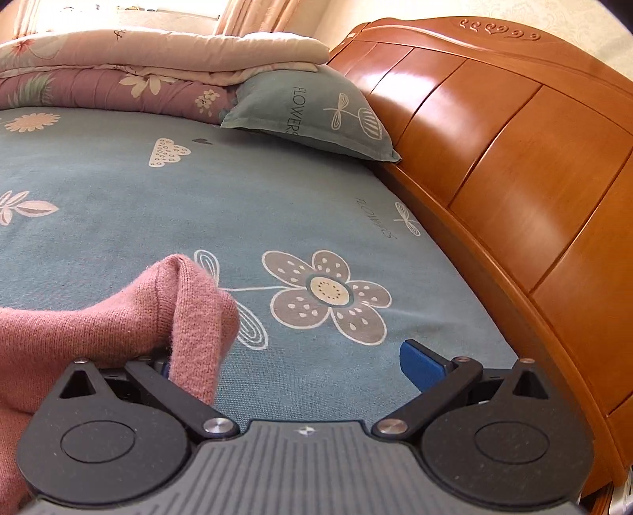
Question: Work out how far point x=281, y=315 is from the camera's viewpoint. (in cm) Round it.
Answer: It's roughly 27 centimeters from the lens.

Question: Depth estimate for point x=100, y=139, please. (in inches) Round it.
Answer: I'd say 15 inches.

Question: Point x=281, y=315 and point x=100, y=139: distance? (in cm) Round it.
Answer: My estimate is 46 centimeters.

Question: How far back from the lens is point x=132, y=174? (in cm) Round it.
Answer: Depth: 34 centimeters.

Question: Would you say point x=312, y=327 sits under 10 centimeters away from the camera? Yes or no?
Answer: no

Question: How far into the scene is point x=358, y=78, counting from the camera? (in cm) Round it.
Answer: Approximately 90 centimeters.

